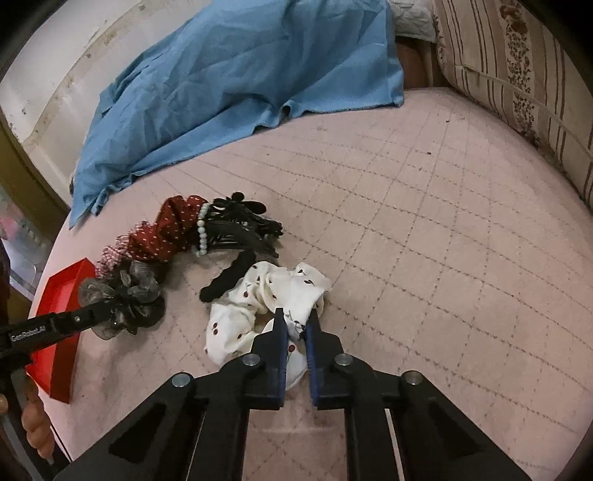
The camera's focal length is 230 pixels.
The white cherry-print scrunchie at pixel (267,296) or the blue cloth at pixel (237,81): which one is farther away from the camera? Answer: blue cloth
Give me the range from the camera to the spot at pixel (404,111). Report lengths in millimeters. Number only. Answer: 283
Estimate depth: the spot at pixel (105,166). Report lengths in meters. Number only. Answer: 0.424
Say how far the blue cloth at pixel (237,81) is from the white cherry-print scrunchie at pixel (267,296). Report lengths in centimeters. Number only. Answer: 41.0
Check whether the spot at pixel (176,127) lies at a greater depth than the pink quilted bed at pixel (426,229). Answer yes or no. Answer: Yes
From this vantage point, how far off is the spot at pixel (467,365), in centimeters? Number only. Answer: 9.5
